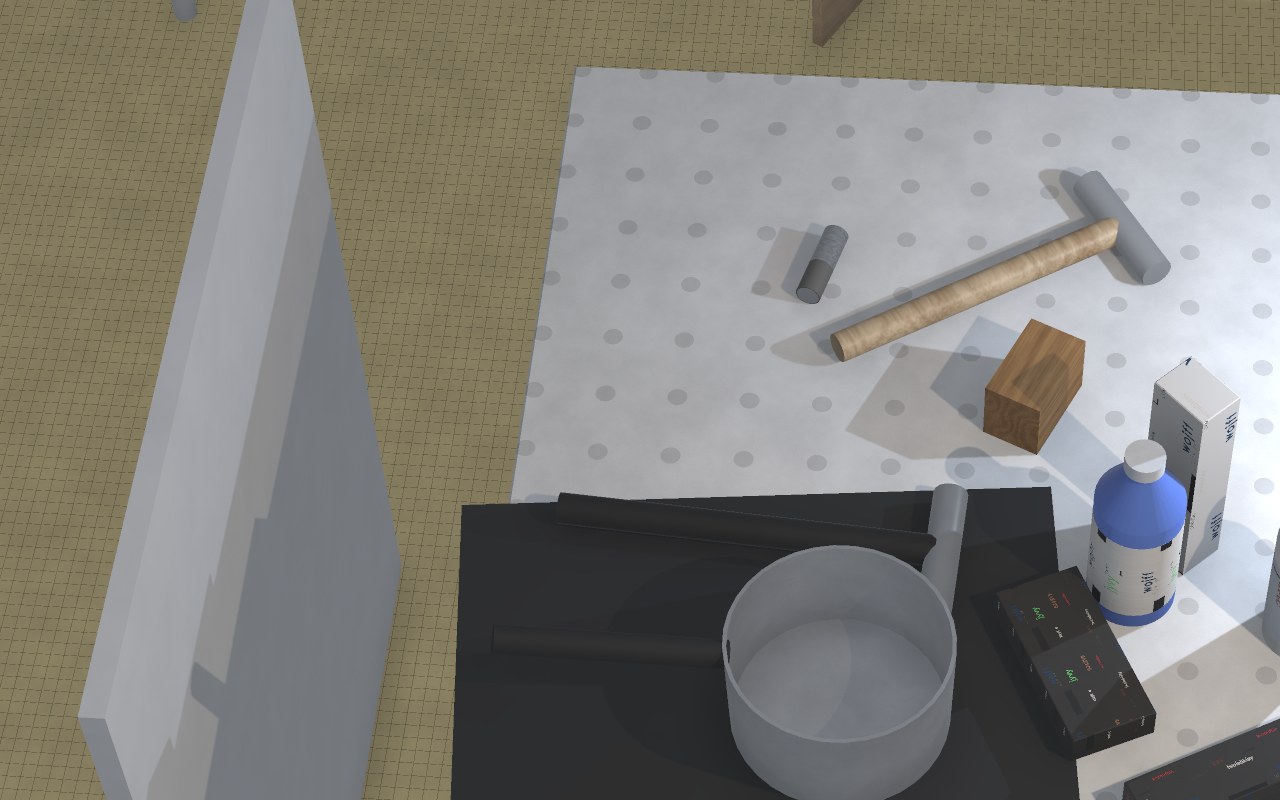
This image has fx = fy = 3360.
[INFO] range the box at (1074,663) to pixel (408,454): 1.33 m
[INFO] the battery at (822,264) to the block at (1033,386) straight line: 0.23 m
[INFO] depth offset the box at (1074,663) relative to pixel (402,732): -0.98 m
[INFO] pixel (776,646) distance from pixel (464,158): 1.51 m
